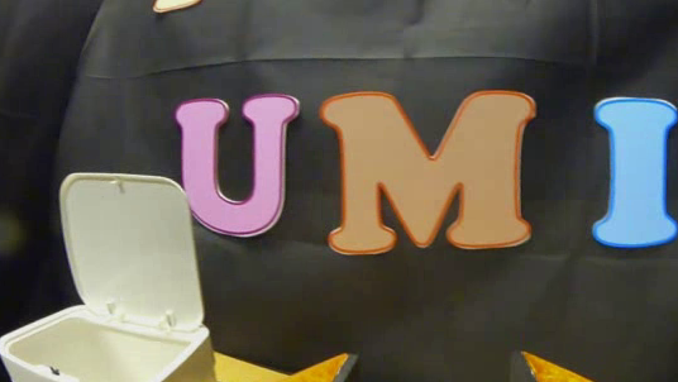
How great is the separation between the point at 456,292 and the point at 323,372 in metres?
0.58

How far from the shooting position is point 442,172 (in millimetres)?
666

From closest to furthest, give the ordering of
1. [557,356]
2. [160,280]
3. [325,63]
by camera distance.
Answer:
[160,280] < [557,356] < [325,63]

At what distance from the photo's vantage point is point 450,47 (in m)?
0.66

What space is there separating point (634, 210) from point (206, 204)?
796 mm

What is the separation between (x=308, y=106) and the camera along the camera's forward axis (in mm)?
765

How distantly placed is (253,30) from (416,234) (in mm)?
582

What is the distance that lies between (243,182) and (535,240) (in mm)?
557

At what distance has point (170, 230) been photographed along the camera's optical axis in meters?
0.43

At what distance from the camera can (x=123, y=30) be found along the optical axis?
92.9 centimetres

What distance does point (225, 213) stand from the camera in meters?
0.82

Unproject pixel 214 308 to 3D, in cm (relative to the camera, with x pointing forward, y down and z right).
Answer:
(86.4, 28.4, -28.7)

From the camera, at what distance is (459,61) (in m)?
0.65

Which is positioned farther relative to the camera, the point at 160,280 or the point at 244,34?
the point at 244,34

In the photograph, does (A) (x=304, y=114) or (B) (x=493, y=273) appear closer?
(B) (x=493, y=273)

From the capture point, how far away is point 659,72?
0.52 metres

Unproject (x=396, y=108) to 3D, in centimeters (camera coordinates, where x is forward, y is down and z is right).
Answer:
(69.5, -16.2, 9.5)

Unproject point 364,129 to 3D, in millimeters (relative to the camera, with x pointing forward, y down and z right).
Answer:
(718, -122, 43)

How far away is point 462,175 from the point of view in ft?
2.14

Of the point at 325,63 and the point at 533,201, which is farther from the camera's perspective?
the point at 325,63

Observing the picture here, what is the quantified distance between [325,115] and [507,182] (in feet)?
1.14

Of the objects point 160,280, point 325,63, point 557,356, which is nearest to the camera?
point 160,280

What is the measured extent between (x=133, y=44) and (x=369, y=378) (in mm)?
1033
